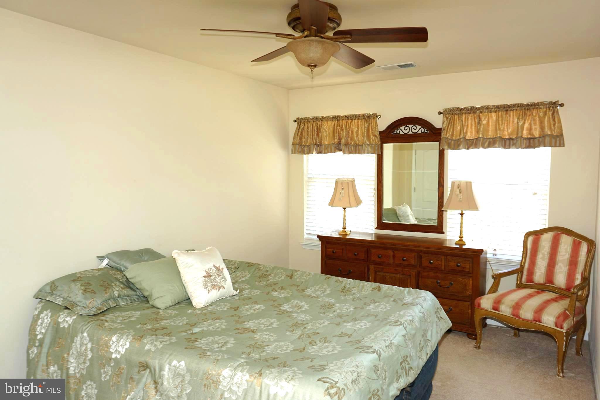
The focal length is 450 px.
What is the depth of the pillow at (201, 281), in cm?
299.1
